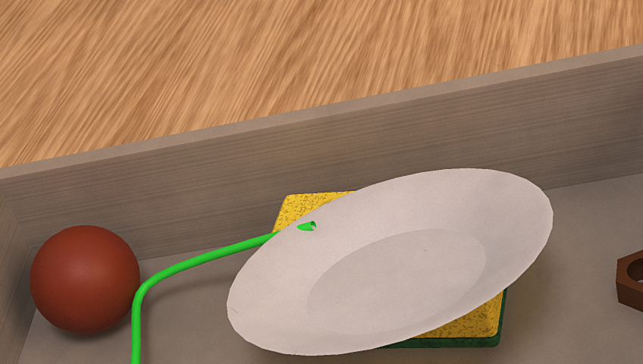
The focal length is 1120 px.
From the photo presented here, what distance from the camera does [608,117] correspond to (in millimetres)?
568

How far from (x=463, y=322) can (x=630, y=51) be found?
0.521ft

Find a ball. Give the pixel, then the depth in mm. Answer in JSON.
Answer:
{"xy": [84, 279], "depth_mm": 559}

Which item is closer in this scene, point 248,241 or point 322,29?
point 248,241

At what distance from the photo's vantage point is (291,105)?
0.734 m

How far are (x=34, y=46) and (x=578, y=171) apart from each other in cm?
49.0

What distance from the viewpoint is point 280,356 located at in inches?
21.60

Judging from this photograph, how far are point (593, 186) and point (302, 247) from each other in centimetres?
16.5

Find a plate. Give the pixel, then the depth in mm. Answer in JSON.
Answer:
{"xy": [390, 262], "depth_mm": 506}

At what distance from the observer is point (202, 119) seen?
2.453ft

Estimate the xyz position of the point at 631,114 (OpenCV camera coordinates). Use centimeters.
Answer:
(15.6, -3.4, 56.6)

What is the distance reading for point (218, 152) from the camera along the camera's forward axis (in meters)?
0.590

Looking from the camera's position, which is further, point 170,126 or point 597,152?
point 170,126

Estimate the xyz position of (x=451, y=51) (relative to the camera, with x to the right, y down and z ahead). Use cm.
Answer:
(8.5, -8.5, 73.5)

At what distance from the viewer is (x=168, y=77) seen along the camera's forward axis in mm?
804

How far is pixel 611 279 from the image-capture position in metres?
0.533

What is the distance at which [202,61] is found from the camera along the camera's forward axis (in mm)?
811

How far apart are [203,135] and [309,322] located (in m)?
0.149

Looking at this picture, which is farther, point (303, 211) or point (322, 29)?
point (322, 29)
